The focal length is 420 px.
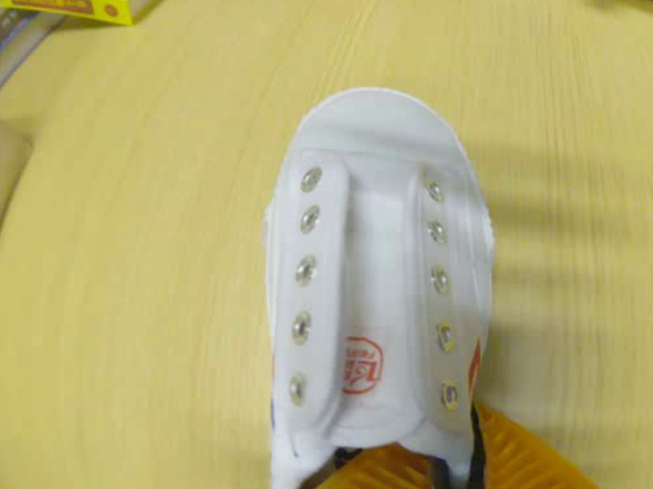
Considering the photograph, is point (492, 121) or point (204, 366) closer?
point (204, 366)

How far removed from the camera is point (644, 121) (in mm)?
192

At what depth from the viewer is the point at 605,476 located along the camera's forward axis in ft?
0.412

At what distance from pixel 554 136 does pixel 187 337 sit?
223 millimetres

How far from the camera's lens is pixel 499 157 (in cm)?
19.7

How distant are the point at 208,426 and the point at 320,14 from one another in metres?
0.301

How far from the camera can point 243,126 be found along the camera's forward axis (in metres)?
0.229

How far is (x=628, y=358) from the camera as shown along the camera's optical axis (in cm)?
14.6

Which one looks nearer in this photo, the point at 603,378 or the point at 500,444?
the point at 500,444

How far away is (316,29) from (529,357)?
269mm

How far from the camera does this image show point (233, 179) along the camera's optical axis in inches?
8.44

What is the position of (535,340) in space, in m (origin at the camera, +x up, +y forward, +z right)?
(-0.049, 0.158, 0.086)

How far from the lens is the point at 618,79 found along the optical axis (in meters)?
0.206

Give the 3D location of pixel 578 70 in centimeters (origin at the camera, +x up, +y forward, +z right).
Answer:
(13.3, 21.4, 15.5)

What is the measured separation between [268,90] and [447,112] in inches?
4.31

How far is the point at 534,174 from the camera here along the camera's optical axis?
190mm

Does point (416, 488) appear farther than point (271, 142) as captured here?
No

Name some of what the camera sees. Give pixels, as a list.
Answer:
- white canvas shoe (374,275)
